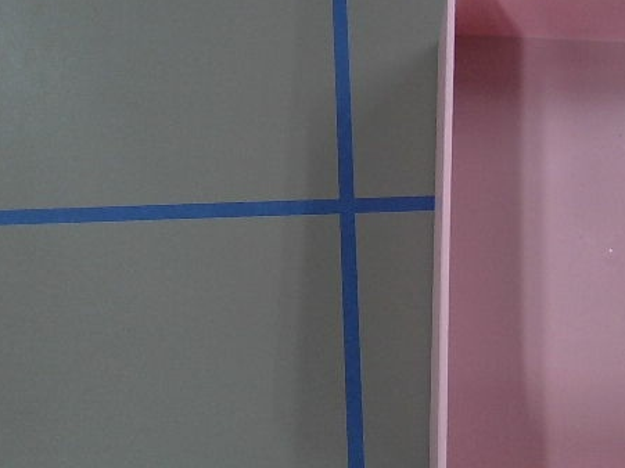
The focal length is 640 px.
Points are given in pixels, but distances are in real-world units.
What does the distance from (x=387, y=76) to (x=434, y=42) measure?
41 mm

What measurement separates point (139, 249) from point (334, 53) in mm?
185

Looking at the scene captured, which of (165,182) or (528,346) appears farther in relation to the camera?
(165,182)

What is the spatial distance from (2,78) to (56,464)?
0.256 meters

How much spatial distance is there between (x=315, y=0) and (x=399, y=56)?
71 mm

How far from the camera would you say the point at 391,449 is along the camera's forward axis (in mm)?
400

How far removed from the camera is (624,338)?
0.399 m

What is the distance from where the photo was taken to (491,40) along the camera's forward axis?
430 millimetres

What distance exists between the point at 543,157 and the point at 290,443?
24.5 cm

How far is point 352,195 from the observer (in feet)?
1.389

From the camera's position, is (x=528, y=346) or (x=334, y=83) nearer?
(x=528, y=346)

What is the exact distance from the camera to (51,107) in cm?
44.2

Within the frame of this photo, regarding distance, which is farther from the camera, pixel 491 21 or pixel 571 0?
pixel 491 21

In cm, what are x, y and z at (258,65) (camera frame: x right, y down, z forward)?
(-3.7, -11.5, 43.9)

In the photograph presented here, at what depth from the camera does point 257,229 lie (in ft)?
1.390

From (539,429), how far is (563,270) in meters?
0.100

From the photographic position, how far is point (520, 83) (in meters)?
0.425

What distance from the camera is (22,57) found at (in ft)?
1.470

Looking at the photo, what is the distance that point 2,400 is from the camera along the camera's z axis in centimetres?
41.7

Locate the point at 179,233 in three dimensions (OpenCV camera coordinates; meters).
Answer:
(-0.086, -0.001, 0.426)

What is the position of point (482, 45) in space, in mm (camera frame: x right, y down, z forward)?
(116, -129, 430)
